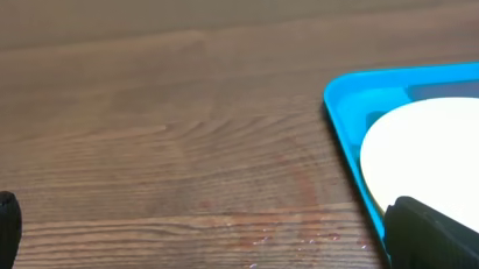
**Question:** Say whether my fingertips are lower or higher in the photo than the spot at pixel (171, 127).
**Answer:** Lower

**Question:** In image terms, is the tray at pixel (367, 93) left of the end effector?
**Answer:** No

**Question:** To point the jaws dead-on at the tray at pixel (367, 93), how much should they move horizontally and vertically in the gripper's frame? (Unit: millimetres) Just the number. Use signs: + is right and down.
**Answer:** [175, 120]

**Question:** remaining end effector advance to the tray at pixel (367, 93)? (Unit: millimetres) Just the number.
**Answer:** 287

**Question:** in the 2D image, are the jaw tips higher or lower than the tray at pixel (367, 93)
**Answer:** Lower

